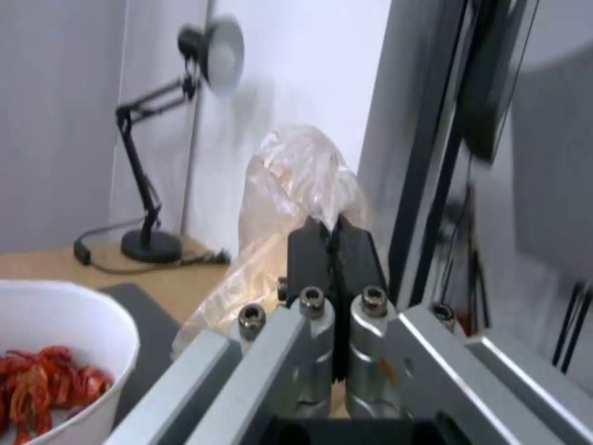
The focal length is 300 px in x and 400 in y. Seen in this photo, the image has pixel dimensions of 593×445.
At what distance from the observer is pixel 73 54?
36.36 inches

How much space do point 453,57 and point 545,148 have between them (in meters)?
0.973

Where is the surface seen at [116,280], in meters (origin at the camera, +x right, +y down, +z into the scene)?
(-0.385, 0.091, 0.639)

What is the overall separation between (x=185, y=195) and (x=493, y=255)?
2.283 meters

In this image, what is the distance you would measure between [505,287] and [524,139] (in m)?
1.206

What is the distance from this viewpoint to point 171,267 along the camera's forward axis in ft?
2.468

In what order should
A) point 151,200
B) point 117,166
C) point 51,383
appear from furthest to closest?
point 117,166
point 151,200
point 51,383

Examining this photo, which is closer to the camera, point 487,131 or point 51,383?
point 51,383

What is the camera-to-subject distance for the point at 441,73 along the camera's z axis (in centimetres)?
65.0

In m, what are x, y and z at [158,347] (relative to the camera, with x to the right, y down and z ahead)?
(-0.229, 0.153, 0.496)

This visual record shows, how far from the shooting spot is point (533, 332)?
7.186 feet

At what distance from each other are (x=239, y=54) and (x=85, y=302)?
49.0 centimetres

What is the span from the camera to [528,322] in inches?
87.13

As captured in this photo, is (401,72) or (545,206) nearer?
(401,72)

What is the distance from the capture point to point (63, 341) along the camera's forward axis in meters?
0.389

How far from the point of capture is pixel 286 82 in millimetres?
745

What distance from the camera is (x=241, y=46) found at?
2.223 ft

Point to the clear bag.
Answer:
[296, 185]
